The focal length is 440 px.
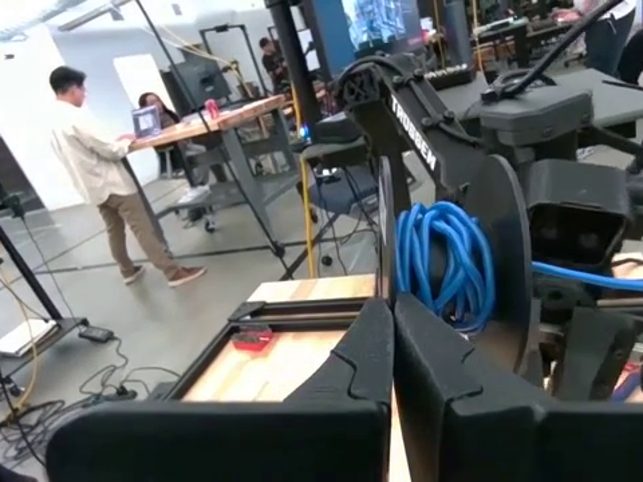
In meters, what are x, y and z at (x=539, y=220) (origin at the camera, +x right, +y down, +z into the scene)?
(0.109, -0.010, 0.209)

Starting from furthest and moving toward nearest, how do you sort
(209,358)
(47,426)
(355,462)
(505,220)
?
(47,426), (209,358), (505,220), (355,462)

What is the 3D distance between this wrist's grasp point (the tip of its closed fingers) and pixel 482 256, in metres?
0.038

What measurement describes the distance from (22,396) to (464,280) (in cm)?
294.6

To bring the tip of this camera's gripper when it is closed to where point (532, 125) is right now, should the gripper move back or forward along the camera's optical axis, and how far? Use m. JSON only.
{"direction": "forward", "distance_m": 0.146}

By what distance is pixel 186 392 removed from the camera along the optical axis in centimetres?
73.5

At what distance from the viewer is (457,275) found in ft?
0.404

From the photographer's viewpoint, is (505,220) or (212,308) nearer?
(505,220)

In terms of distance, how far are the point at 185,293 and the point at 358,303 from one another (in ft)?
7.919

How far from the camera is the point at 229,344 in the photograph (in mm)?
826

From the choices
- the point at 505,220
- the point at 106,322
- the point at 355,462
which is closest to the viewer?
the point at 355,462

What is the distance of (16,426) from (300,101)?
2204 millimetres

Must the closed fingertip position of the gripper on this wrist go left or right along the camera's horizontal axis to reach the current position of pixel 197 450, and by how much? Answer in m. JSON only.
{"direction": "left", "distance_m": 0.027}

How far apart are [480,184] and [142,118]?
3.492 metres

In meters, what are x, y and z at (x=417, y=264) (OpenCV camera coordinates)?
(0.027, 0.007, 0.123)

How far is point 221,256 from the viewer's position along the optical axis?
3383 millimetres

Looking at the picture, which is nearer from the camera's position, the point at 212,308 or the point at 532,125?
the point at 532,125

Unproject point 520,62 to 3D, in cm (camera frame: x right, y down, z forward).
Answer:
(152.6, -137.3, 322.7)

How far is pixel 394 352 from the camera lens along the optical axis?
0.083m

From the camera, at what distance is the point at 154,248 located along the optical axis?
3.136 m

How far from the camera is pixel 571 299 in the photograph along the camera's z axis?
0.212m

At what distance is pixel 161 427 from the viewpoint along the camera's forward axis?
0.115ft

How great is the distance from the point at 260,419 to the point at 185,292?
10.237 ft

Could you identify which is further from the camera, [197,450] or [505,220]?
[505,220]

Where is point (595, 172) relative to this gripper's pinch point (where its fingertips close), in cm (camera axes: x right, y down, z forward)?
(11.8, -5.4, 9.7)

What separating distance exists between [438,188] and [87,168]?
2965 millimetres

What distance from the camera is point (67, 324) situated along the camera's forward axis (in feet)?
8.955
